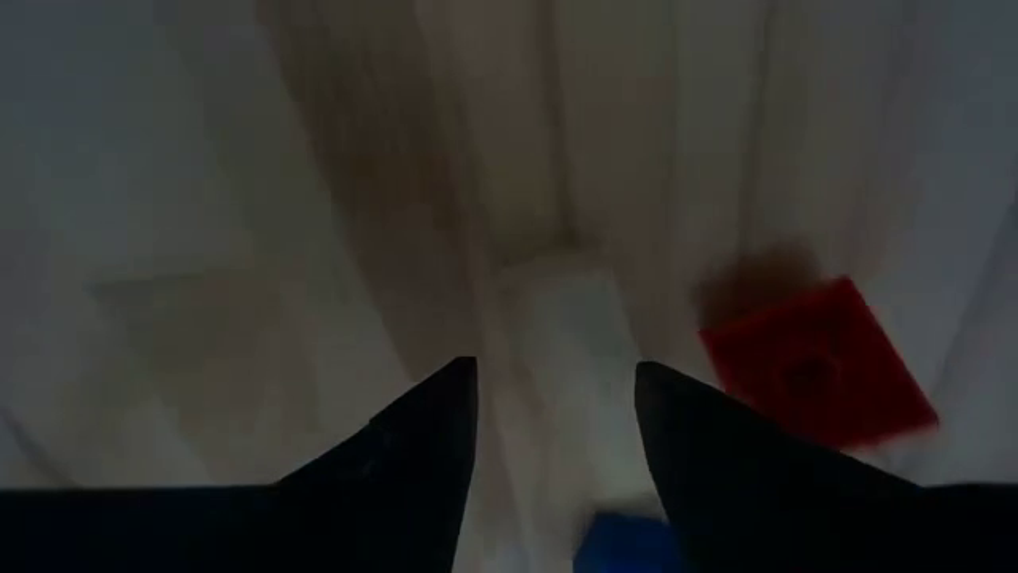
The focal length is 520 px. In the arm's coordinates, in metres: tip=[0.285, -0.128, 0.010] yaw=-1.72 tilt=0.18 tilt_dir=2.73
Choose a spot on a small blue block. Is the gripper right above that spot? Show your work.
Small blue block: pixel (627, 546)
Going straight down, the gripper lands at: (561, 324)
Gap right in the image ≈ 0.025 m
Gap up in the image ≈ -0.077 m
Image right, in the arm's axes = (cos(yaw), sin(yaw)) = (cos(-1.72), sin(-1.72)) = (-0.149, -0.989)
Image up, in the arm's axes = (-sin(yaw), cos(yaw)) = (0.989, -0.149)
Move = gap right * image right + gap up * image up = 0.025 * (-0.149, -0.989) + (-0.077) * (0.989, -0.149) = (-0.080, -0.013) m
Target = tip + move = (0.285, -0.128) + (-0.080, -0.013) = (0.205, -0.141) m
Distance to move = sqrt((-0.080)^2 + (-0.013)^2) = 0.081 m
Lined up (within 0.02 m)? 0.081 >= 0.02, so no
